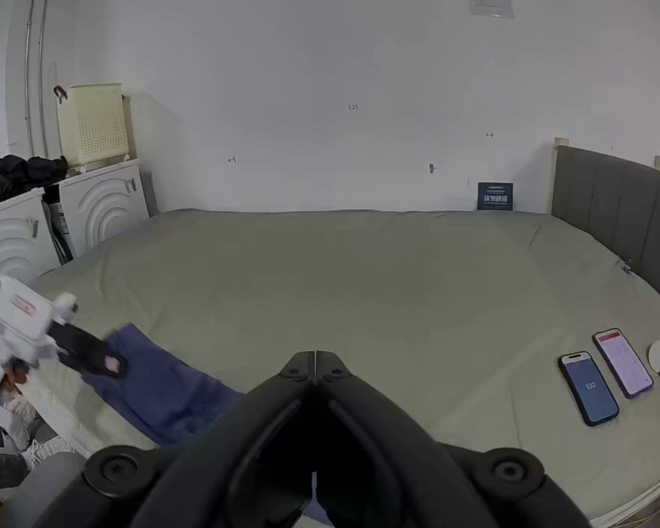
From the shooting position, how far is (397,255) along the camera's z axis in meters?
0.799

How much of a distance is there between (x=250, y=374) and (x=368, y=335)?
0.723 ft

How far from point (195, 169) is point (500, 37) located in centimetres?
167.0

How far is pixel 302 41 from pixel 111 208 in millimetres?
1263

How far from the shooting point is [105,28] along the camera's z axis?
3.360ft

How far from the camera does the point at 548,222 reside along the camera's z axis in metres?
0.899

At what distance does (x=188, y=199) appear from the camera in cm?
148.5

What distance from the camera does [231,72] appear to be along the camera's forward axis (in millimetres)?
1108

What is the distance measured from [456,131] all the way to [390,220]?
504 millimetres

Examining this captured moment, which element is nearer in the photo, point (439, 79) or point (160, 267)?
point (160, 267)

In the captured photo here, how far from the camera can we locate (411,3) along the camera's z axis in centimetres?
82.7

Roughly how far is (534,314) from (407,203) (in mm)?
848

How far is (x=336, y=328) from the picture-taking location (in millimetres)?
539

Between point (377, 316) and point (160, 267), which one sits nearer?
point (377, 316)

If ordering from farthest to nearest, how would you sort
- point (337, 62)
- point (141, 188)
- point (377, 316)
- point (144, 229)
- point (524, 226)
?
point (141, 188) → point (144, 229) → point (337, 62) → point (524, 226) → point (377, 316)

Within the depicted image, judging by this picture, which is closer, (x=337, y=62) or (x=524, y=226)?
(x=524, y=226)

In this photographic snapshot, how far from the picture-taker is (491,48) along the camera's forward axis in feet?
2.774

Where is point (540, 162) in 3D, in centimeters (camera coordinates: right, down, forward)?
(97.3, -43.1, 101.6)

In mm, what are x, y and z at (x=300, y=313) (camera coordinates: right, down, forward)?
(-61, 103, 587)

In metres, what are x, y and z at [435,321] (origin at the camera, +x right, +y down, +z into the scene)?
(0.205, 0.116, 0.530)

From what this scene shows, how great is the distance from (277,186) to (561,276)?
1.212m

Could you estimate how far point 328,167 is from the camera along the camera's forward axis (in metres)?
1.243

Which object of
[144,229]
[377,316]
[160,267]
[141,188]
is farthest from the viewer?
[141,188]
